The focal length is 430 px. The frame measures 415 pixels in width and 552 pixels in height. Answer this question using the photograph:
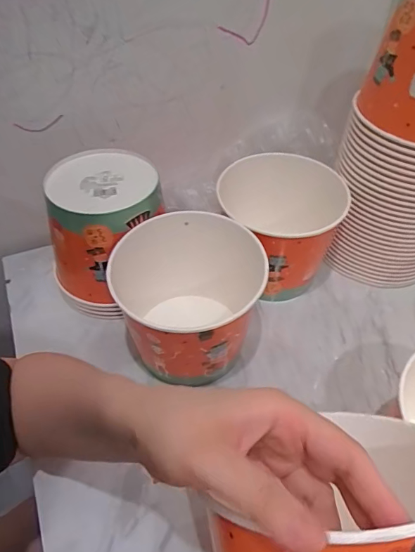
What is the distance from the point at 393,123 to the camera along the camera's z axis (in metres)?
0.449

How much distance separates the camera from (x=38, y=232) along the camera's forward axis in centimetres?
64.6

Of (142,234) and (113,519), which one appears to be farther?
(142,234)

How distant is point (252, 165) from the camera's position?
580mm

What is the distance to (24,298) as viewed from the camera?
23.27 inches

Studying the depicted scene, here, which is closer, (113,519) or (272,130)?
(113,519)

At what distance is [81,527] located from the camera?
39.8 cm

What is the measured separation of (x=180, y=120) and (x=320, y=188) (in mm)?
216

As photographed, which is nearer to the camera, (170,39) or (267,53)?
(170,39)

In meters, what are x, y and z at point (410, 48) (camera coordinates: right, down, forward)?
(0.192, -0.215, 0.408)

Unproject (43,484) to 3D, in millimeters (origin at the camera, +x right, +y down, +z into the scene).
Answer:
(-160, 204, 420)

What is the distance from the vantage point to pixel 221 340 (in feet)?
1.391

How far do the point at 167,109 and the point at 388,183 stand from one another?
0.998ft

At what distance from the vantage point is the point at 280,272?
0.526 m

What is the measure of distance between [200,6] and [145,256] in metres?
0.292

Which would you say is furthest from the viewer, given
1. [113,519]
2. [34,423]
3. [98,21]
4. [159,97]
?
[159,97]

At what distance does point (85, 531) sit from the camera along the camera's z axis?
1.296ft

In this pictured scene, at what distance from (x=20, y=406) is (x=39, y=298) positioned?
24.9 cm

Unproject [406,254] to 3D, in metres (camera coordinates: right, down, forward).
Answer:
(0.261, -0.028, 0.568)

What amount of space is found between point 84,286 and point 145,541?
285 mm

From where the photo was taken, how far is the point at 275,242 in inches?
19.22

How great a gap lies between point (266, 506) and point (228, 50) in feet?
1.772

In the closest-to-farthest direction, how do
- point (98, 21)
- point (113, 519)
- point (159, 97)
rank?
point (113, 519), point (98, 21), point (159, 97)
